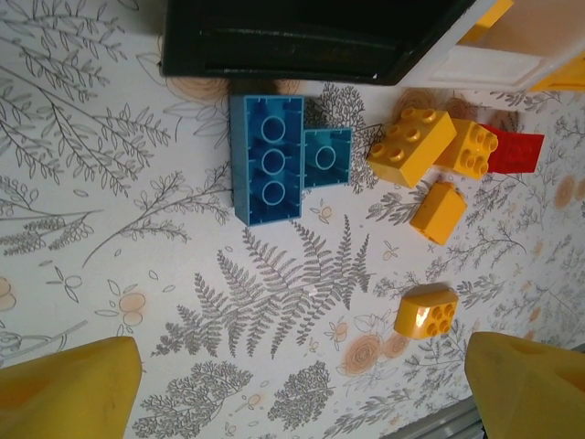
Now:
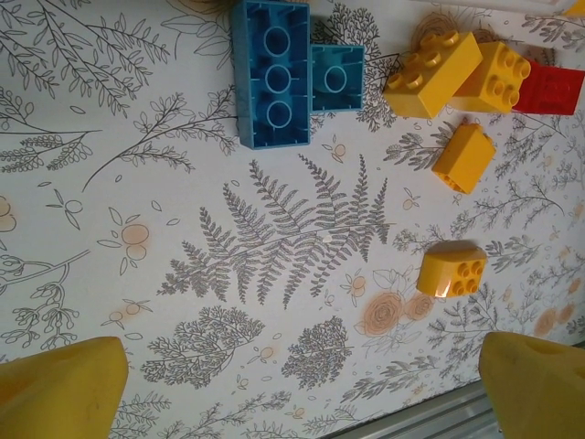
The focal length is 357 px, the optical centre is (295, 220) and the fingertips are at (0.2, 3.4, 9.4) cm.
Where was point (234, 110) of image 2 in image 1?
[229, 183]
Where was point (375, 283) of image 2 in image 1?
[356, 328]
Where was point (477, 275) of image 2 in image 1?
[449, 317]
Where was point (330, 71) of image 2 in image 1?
[321, 151]
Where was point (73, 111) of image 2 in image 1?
[76, 194]
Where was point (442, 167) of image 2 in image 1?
[419, 223]
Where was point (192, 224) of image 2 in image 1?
[187, 289]
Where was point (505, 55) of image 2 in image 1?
[476, 132]
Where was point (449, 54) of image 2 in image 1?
[427, 131]
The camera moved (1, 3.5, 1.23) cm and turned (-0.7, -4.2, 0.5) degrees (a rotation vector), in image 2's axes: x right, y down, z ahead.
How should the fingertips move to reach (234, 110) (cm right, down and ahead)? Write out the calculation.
Same point in image 1: (229, 183)
Lens distortion: small
Without the rotation = (229, 183) rotated by (0.7, 4.2, -0.5) degrees = (255, 179)
Parallax in y = 179 - 110 = 69 px
Pixels from centre = 179 - 220 = -41 px
Depth = (focal length * move down - pixels from centre * move ahead) / parallax = (357 * 3.5 - (-41) * 1.23) / 69 = (1249.5 - (-50.43)) / 69 = 1299.93 / 69 = 18.8 cm
Right of the camera = (x - centre x) * depth / focal length = (234 - 295) * 18.8 / 357 = -3.2 cm
Down from the camera = (y - centre y) * depth / focal length = (110 - 220) * 18.8 / 357 = -5.8 cm
Offset = (right, down, depth) - fingertips = (-3.2, -5.8, 18.8) - (0.2, 3.4, 9.4) = (-3.4, -9.2, 9.4) cm
Would closing now pinch that exact spot? no
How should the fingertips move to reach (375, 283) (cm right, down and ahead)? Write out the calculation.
Same point in image 1: (356, 328)
Lens distortion: small
Without the rotation = (356, 328) rotated by (0.7, 4.2, -0.5) degrees = (384, 324)
Parallax in y = 324 - 283 = 41 px
Pixels from centre = 324 - 220 = 104 px
Depth = (focal length * move down - pixels from centre * move ahead) / parallax = (357 * 3.5 - 104 * 1.23) / 41 = (1249.5 - 127.92) / 41 = 1121.58 / 41 = 27.4 cm
Right of the camera = (x - centre x) * depth / focal length = (375 - 295) * 27.4 / 357 = 6.1 cm
Down from the camera = (y - centre y) * depth / focal length = (283 - 220) * 27.4 / 357 = 4.8 cm
Offset = (right, down, depth) - fingertips = (6.1, 4.8, 27.4) - (0.2, 3.4, 9.4) = (5.9, 1.4, 18.0) cm
Would closing now pinch that exact spot? no
